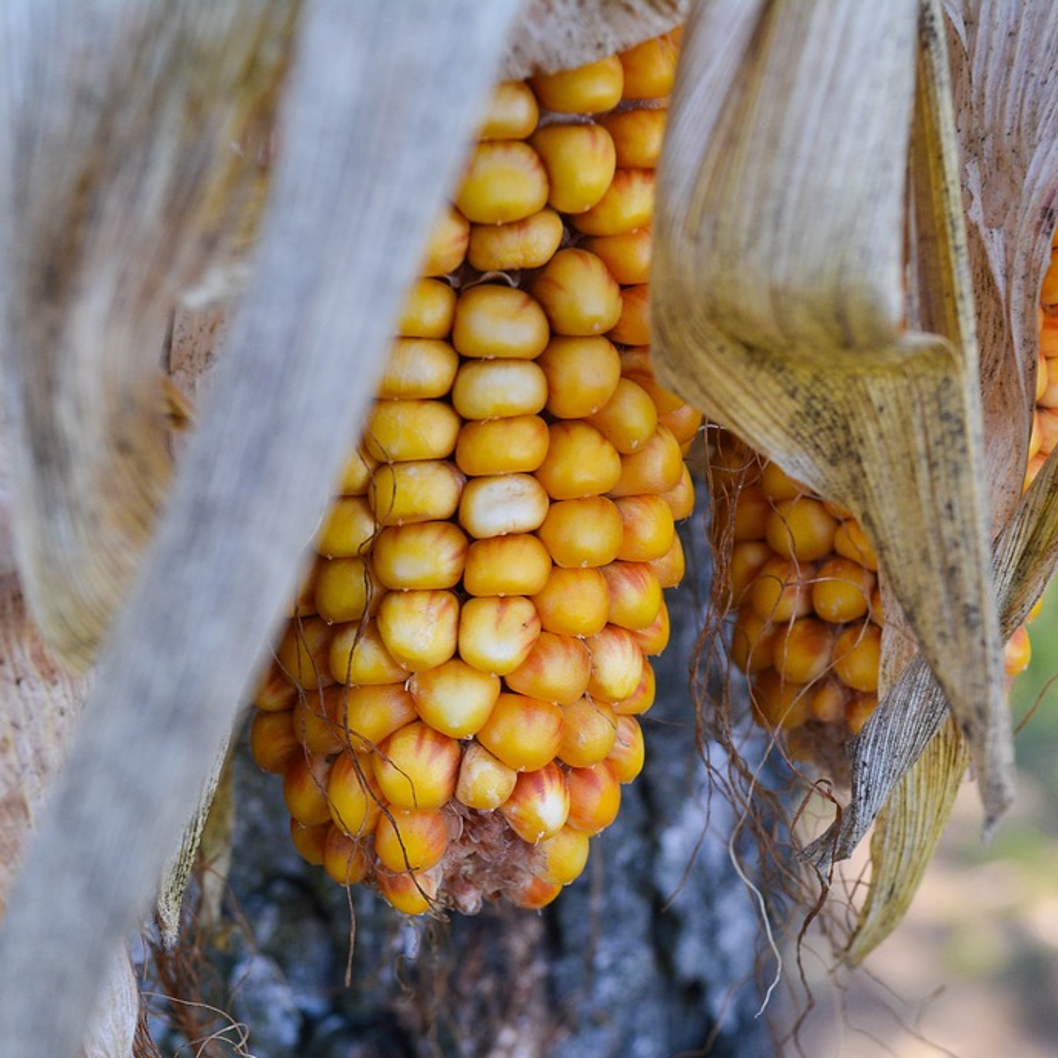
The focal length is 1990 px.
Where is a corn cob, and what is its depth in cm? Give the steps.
Pixel: (500, 525)
Edge pixels: (417, 909), (600, 63)
Apparent size = √((600 − 417)² + (909 − 63)²) = 866 px
Physical size ≈ 10.6 cm
Depth = focal length × physical size ÷ apparent size = 1990 × 10.6 ÷ 866 = 24.4 cm
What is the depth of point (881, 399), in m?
0.226
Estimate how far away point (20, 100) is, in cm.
18.6
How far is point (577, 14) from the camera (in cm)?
22.1
